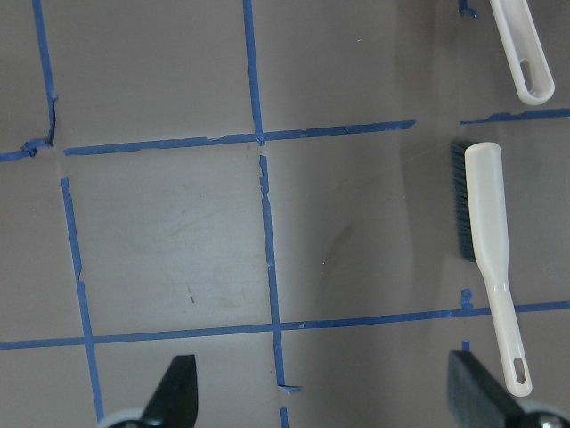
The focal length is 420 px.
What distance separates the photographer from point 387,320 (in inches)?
21.09

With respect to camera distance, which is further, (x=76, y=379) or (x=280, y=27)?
(x=76, y=379)

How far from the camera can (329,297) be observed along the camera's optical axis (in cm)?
53.0

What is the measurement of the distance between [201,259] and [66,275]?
173mm

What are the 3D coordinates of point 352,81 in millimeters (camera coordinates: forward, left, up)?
(475, -68, 152)

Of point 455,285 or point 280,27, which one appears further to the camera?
point 455,285

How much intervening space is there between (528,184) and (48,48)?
578 millimetres

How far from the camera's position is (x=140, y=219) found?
51.0 centimetres

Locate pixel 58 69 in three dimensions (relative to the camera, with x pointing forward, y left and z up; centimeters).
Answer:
(47.2, 26.5, 16.6)

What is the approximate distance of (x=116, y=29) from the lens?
0.463 meters

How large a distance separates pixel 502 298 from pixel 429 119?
21.7 centimetres

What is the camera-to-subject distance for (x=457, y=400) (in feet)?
0.473

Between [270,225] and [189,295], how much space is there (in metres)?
0.138

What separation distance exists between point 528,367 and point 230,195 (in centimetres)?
45.0

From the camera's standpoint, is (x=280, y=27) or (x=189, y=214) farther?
(x=189, y=214)

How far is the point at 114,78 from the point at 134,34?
0.054 meters

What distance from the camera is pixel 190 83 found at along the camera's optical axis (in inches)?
18.72

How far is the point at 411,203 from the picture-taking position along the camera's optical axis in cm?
50.5

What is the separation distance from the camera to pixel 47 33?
46.3 cm

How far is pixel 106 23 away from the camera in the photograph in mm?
461

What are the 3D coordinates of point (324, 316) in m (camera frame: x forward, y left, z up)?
(0.535, -0.041, -0.129)
